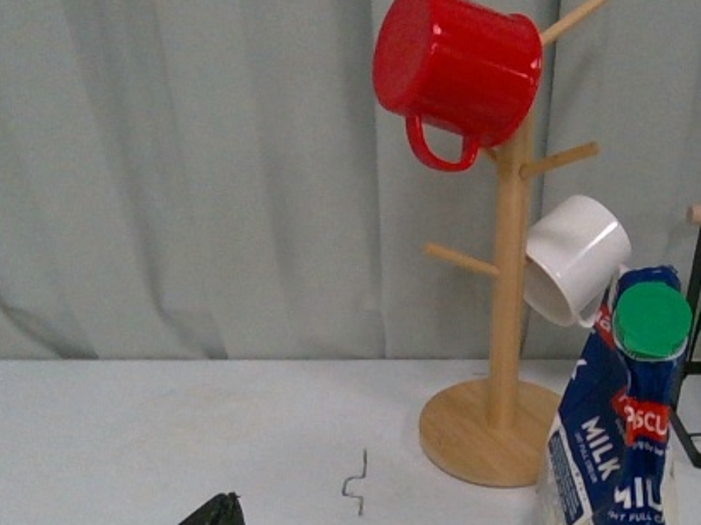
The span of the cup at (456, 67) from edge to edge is 3 in.
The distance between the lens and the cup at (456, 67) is 13 in.
